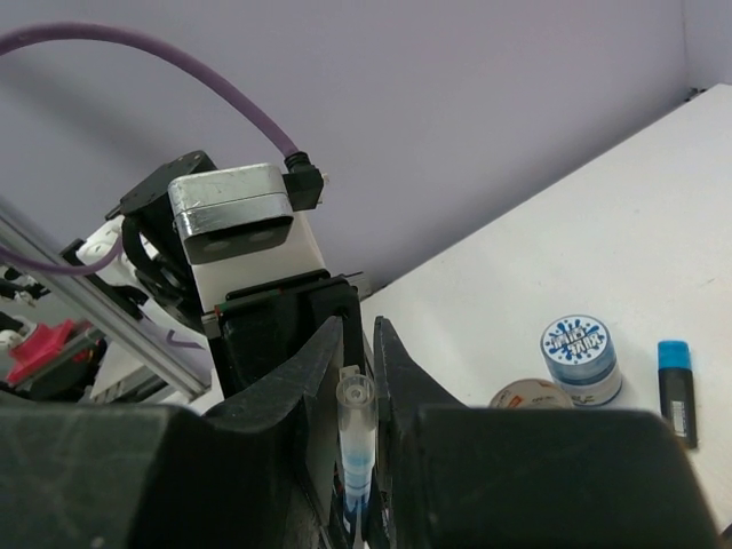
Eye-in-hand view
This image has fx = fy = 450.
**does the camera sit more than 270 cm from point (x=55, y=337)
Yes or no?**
no

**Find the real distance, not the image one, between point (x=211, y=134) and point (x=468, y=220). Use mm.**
436 mm

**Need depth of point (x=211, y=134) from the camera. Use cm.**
59.5 cm

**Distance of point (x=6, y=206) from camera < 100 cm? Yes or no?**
yes

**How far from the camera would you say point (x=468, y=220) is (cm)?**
78.5 cm

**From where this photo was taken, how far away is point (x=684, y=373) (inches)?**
16.2 in

